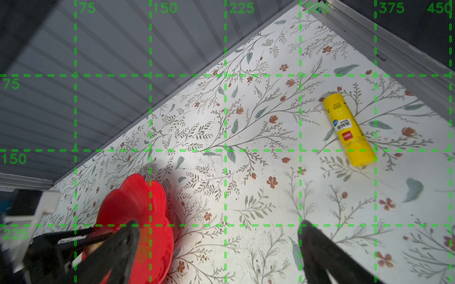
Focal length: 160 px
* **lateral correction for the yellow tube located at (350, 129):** right
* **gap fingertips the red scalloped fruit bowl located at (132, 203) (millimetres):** 353
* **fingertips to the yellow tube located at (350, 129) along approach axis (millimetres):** 123
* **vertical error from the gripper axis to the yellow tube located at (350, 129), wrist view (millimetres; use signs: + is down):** -6
